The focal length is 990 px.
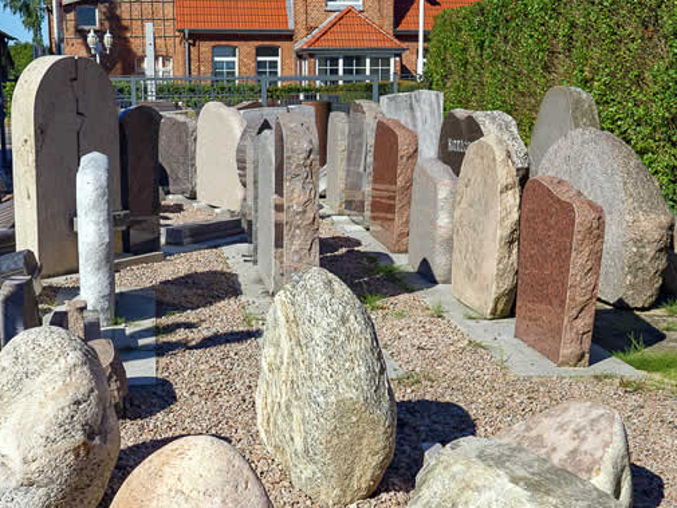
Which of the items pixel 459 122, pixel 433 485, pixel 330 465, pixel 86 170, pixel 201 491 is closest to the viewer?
pixel 201 491

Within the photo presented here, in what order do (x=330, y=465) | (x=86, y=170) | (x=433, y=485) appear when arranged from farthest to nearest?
(x=86, y=170) > (x=330, y=465) > (x=433, y=485)

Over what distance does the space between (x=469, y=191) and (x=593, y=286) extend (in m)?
1.80

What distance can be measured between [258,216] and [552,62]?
705 cm

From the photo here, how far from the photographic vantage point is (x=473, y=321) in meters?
7.63

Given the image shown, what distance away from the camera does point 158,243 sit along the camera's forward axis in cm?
1015

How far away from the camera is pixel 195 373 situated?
615cm

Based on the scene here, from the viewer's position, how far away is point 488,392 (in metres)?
5.95

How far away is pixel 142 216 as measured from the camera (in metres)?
10.2

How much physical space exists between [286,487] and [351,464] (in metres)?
0.43

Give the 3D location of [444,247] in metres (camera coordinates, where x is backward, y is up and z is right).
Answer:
(-8.95, 0.05, 0.94)

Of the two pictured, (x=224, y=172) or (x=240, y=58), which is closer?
(x=224, y=172)

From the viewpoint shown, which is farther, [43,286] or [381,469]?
[43,286]

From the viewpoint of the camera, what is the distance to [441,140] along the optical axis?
41.3 feet

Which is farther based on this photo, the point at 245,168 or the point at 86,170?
the point at 245,168

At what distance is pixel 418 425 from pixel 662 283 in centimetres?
413

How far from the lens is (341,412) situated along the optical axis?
13.8 ft

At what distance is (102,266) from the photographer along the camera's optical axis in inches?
276

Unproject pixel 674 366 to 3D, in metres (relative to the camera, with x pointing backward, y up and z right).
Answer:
(-6.71, -0.77, 2.26)

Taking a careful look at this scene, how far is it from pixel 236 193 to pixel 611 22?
5050 millimetres

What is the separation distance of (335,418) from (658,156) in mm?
8144

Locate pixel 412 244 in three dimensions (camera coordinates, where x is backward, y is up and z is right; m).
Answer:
(-9.71, 0.08, 0.71)

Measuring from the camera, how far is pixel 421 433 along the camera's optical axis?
5186mm
